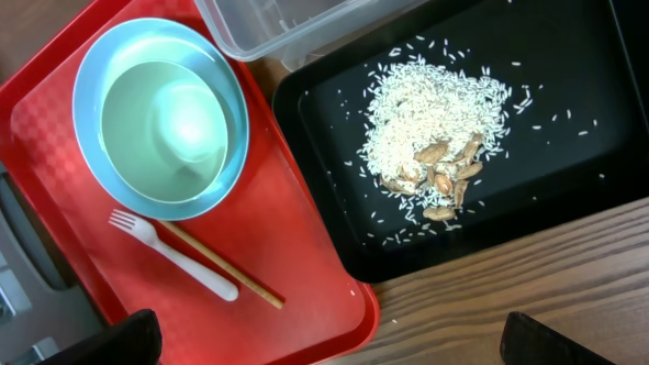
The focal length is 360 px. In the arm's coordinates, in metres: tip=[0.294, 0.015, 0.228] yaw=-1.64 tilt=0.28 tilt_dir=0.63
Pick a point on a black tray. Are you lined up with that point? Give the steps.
Black tray: pixel (595, 48)
Spot straight below the gripper: (379, 180)
Gap right in the picture ≈ 0.158 m
Gap up in the picture ≈ 0.107 m
Picture right, in the arm's axes = (cos(yaw), sin(yaw)) = (cos(-1.64), sin(-1.64)) = (-0.069, -0.998)
Picture up, in the arm's axes = (-sin(yaw), cos(yaw)) = (0.998, -0.069)
Move = gap right × picture right + gap up × picture up = 0.158 × (-0.069, -0.998) + 0.107 × (0.998, -0.069) = (0.096, -0.165) m
New position = tip + move = (0.294, 0.015) + (0.096, -0.165) = (0.390, -0.150) m
Distance to move = √(0.096² + (-0.165)²) = 0.191 m
Lined up (within 0.02 m)? 0.191 ≥ 0.02, so no
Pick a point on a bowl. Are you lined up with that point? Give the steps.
Bowl: pixel (147, 40)
Spot straight below the gripper: (379, 180)
Gap right in the picture ≈ -0.212 m
Gap up in the picture ≈ 0.124 m
Picture right, in the arm's axes = (cos(yaw), sin(yaw)) = (cos(-1.64), sin(-1.64)) = (-0.069, -0.998)
Picture up, in the arm's axes = (-sin(yaw), cos(yaw)) = (0.998, -0.069)
Move = gap right × picture right + gap up × picture up = -0.212 × (-0.069, -0.998) + 0.124 × (0.998, -0.069) = (0.138, 0.203) m
New position = tip + move = (0.294, 0.015) + (0.138, 0.203) = (0.432, 0.218) m
Distance to move = √(0.138² + 0.203²) = 0.245 m
Lined up (within 0.02 m)? 0.245 ≥ 0.02, so no
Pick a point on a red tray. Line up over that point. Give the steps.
Red tray: pixel (239, 342)
Spot straight below the gripper: (379, 180)
Gap right in the picture ≈ -0.148 m
Gap up in the picture ≈ -0.191 m
Picture right, in the arm's axes = (cos(yaw), sin(yaw)) = (cos(-1.64), sin(-1.64)) = (-0.069, -0.998)
Picture up, in the arm's axes = (-sin(yaw), cos(yaw)) = (0.998, -0.069)
Move = gap right × picture right + gap up × picture up = -0.148 × (-0.069, -0.998) + (-0.191) × (0.998, -0.069) = (-0.180, 0.161) m
New position = tip + move = (0.294, 0.015) + (-0.180, 0.161) = (0.114, 0.176) m
Distance to move = √((-0.180)² + 0.161²) = 0.241 m
Lined up before the move (within 0.02 m)? 0.241 ≥ 0.02, so no
